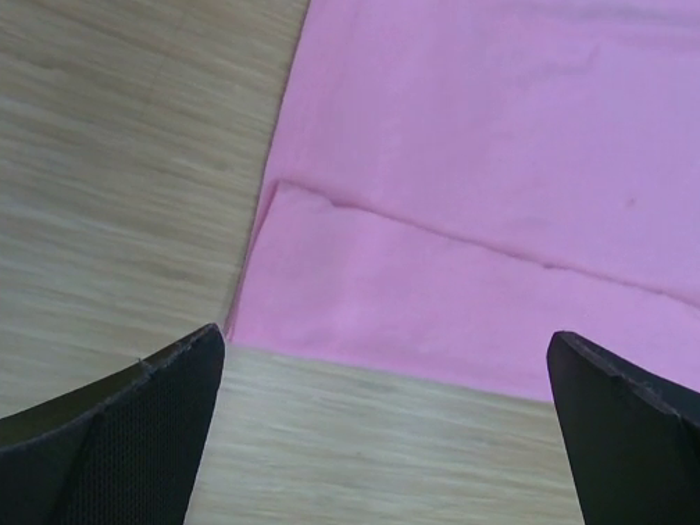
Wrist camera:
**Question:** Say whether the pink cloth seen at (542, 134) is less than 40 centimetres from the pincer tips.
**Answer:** yep

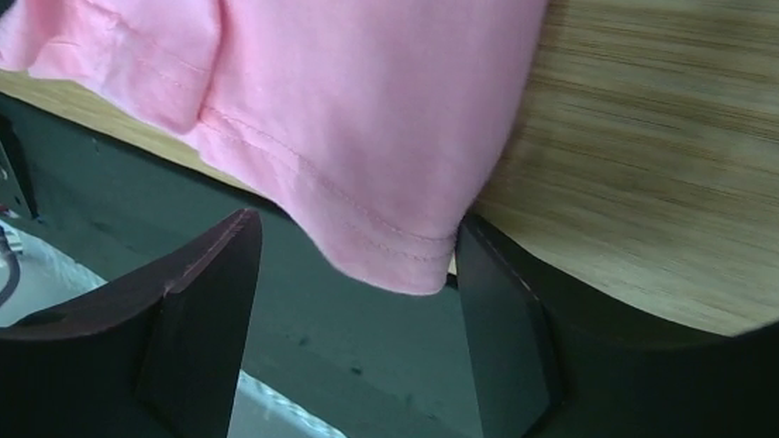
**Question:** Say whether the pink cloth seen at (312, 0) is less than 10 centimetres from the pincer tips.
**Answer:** yep

